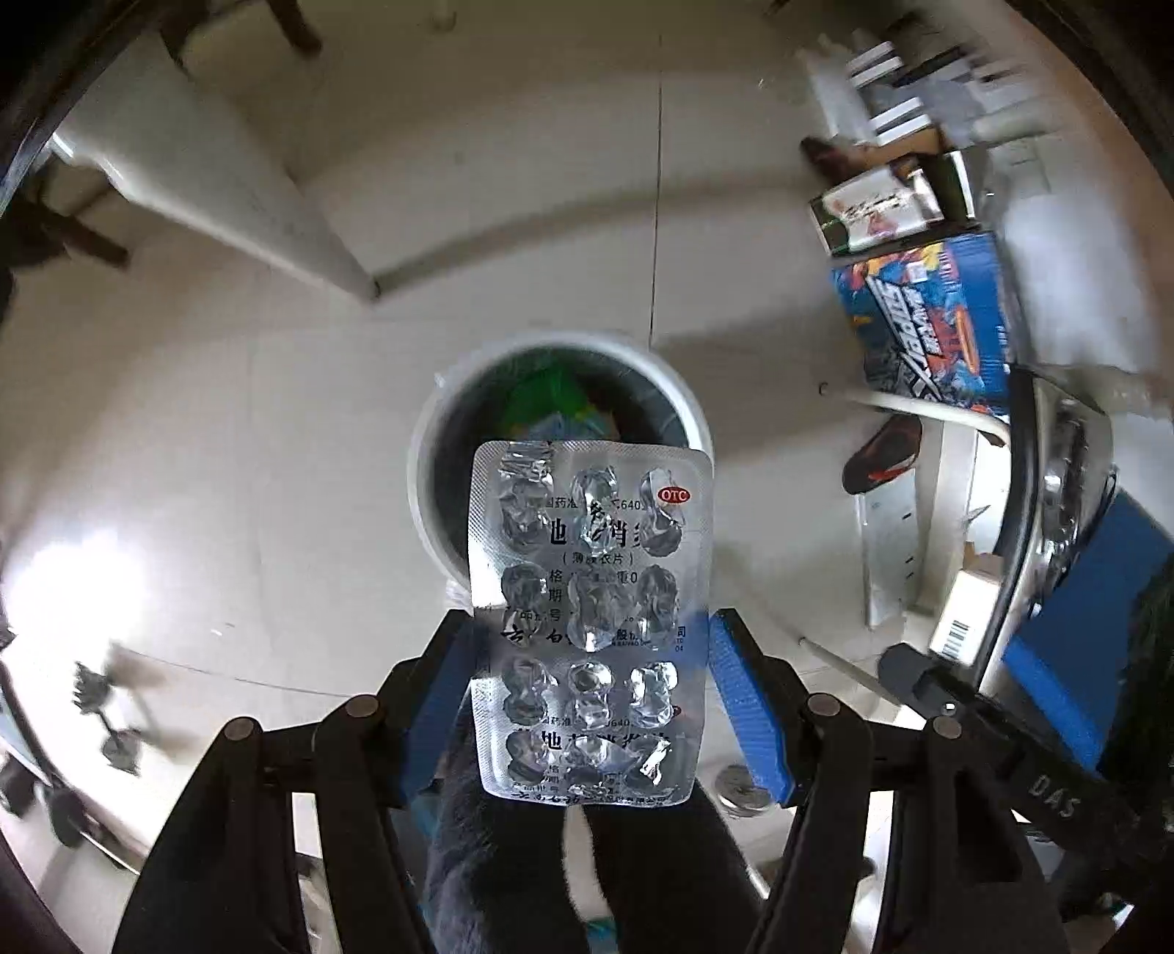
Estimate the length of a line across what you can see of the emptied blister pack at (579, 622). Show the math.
Real size ≈ 5.6 cm
Opposite edges: (479, 619), (707, 626)
Size in the image = √((707 − 479)² + (626 − 619)²) = 228 px
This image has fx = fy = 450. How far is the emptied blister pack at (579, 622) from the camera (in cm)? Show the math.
Distance = focal length × real size / size in the image = 450 × 5.6 / 228 = 11.1 cm
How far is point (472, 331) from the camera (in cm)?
57.7
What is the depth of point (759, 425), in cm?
68.7
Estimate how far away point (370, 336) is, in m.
0.549
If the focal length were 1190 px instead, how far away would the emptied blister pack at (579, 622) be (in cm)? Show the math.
Distance = focal length × real size / size in the image = 1190 × 5.6 / 228 = 29.2 cm
